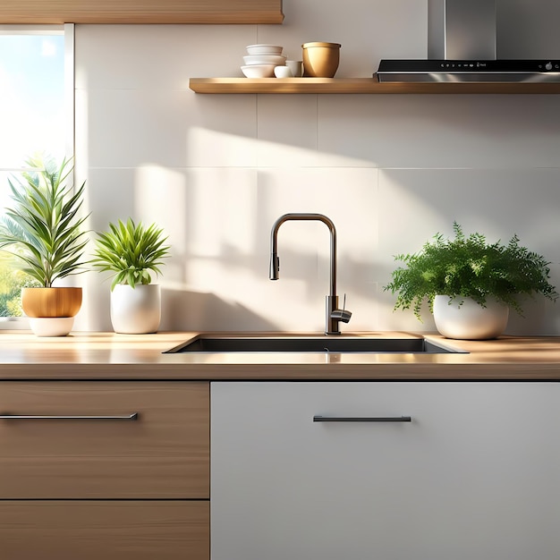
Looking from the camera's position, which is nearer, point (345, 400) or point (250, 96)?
point (345, 400)

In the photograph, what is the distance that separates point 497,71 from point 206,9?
0.89 m

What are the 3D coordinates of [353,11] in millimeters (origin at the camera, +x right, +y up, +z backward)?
(238, 868, -2236)

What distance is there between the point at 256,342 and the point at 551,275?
98 centimetres

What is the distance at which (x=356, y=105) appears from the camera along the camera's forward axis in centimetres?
225

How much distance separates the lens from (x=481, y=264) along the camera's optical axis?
1.99 m

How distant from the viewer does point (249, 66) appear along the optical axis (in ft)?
6.95

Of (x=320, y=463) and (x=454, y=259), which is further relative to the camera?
(x=454, y=259)

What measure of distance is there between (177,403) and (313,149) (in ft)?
3.49

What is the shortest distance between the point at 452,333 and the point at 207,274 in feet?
2.63

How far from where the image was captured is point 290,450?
1.51 m

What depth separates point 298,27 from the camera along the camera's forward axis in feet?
7.36

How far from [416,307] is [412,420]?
0.67m

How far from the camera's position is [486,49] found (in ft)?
6.75

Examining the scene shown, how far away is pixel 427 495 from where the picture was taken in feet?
4.93

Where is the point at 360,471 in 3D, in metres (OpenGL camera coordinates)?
(0.18, -0.42, -1.50)

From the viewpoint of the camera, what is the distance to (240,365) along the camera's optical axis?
59.3 inches

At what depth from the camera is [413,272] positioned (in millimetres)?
2090

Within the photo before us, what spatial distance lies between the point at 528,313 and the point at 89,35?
169 centimetres

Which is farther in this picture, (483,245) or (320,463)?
(483,245)

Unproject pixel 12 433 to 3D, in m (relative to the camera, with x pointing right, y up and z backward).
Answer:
(-0.58, -0.34, -1.51)
